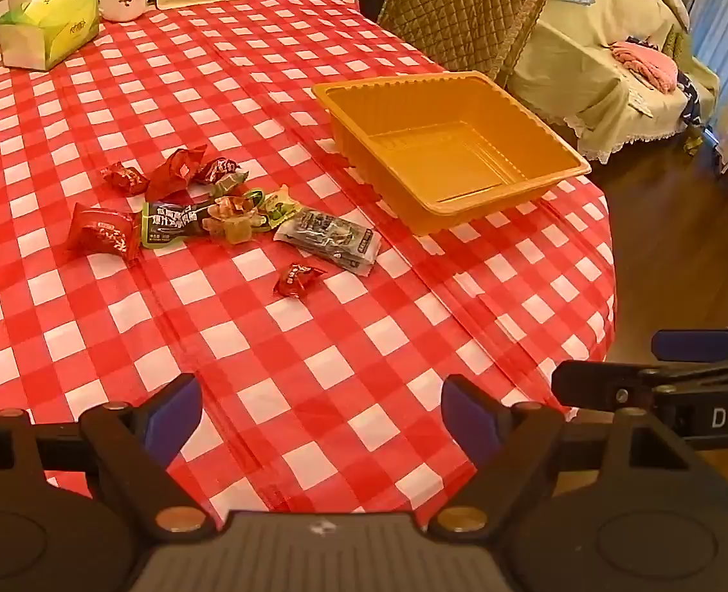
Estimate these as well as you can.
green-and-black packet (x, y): (171, 225)
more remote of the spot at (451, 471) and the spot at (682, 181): The spot at (682, 181).
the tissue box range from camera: 18 in.
